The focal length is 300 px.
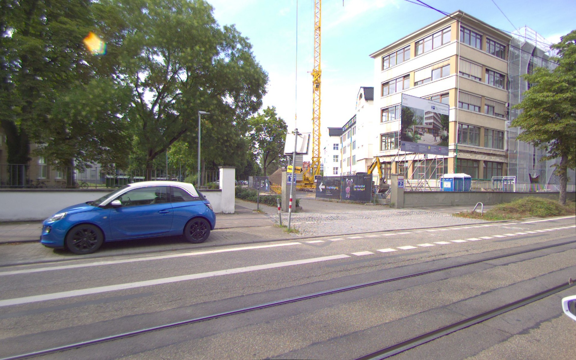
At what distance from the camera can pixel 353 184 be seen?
2110 cm

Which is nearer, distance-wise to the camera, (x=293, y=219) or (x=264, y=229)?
(x=264, y=229)

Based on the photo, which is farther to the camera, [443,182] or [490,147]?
[490,147]

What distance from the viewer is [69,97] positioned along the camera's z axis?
47.2 ft

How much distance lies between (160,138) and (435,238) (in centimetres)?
1557

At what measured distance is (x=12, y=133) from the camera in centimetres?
1768

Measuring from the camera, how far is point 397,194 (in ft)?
57.8

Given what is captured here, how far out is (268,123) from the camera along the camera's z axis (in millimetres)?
40817

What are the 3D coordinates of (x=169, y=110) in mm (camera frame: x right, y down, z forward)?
(-7309, -4165, 17900)

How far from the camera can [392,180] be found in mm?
17690

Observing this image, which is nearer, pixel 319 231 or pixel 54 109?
pixel 319 231

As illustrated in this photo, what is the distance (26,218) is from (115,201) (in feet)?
18.0

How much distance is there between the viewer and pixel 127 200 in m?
6.68

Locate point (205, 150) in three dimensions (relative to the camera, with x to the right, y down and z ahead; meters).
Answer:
(-8.25, -2.97, 28.66)

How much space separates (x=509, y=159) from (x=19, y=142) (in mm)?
53647

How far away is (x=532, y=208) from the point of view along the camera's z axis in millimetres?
16601

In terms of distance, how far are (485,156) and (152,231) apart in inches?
1725

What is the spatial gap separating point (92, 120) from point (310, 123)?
2965 cm

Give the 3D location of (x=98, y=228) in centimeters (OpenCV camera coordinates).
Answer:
(-408, 94, 629)

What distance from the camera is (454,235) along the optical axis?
8.49 m

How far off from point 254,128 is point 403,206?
2766 centimetres

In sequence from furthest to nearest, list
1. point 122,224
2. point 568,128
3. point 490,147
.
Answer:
point 490,147
point 568,128
point 122,224

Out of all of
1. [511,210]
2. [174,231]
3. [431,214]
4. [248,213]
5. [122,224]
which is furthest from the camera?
[511,210]
